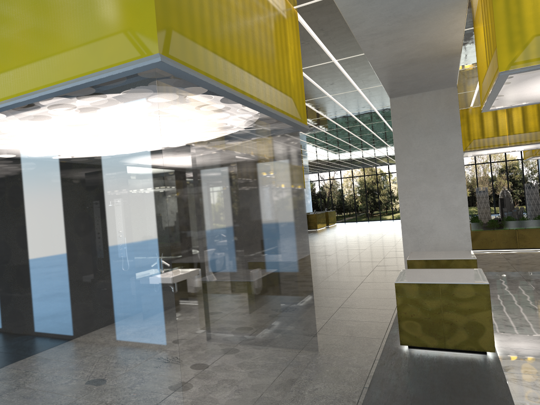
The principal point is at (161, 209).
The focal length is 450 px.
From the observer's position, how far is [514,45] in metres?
6.10

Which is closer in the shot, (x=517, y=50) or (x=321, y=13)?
(x=517, y=50)

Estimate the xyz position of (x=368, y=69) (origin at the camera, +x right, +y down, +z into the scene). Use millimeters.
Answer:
(5414, -3618, 11674)

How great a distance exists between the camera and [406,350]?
24.7 ft

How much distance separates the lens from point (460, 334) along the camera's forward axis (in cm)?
705

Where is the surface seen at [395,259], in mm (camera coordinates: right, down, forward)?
(9600, 2036, 18389)

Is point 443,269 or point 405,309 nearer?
point 405,309

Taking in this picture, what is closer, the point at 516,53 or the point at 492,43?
the point at 516,53

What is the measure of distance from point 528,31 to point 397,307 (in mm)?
4387

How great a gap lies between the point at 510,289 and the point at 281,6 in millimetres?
9622

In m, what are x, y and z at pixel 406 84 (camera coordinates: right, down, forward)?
(6.21, -3.15, 11.36)

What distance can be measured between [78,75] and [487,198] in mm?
22290

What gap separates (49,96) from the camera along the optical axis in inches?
177

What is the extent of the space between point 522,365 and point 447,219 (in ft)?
21.6

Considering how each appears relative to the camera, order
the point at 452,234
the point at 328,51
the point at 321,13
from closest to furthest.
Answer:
1. the point at 321,13
2. the point at 328,51
3. the point at 452,234

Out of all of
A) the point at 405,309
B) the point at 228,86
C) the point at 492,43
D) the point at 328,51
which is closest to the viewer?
the point at 228,86

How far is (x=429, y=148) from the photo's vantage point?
12.4 metres

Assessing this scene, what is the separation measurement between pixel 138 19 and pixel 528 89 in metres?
7.12

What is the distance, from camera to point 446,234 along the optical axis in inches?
481

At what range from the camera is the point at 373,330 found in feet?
28.9

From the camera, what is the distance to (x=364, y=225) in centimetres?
4185

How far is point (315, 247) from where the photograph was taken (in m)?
25.7

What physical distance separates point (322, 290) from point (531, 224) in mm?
11317
